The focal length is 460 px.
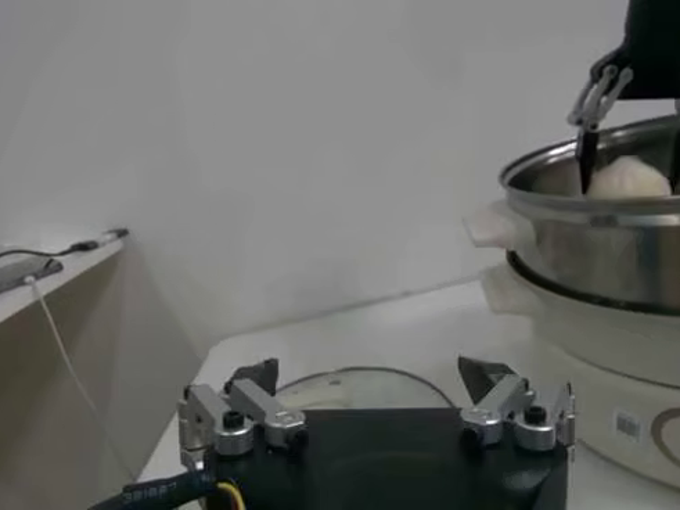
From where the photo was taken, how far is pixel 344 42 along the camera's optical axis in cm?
63.8

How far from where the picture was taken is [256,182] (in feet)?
2.305

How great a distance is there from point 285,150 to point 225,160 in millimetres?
95

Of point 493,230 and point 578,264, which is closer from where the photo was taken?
point 578,264

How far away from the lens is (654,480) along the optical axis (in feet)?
1.068

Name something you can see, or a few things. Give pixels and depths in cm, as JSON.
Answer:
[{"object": "bun", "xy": [629, 178], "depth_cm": 40.7}]

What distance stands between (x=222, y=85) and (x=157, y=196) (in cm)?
19.9

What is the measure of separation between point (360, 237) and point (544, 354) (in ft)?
1.270

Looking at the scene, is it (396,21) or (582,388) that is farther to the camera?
(396,21)

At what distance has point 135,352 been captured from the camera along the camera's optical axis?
0.798 m

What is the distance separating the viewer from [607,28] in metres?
0.620

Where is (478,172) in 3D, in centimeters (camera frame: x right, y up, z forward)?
(21.0, 12.5, 68.7)

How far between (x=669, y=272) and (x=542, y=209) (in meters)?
0.085

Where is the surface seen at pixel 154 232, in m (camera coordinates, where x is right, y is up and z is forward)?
(-0.297, 0.036, 0.731)

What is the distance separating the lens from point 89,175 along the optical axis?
2.319 feet

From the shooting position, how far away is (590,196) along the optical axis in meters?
0.430

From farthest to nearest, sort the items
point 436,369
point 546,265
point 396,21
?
point 396,21 → point 436,369 → point 546,265

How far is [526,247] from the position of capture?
0.339 metres
